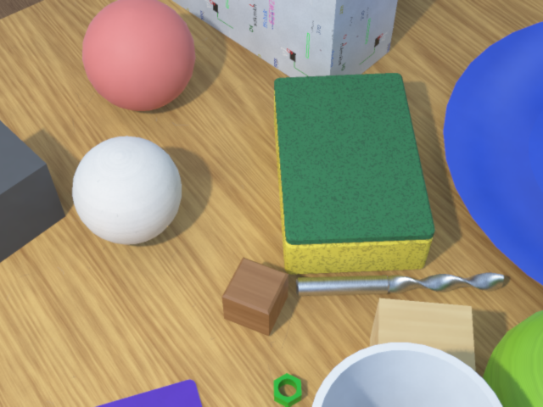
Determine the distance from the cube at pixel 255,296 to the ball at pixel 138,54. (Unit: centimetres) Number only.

15.3

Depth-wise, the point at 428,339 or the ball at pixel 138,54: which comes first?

point at 428,339

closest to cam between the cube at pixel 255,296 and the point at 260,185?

cube at pixel 255,296

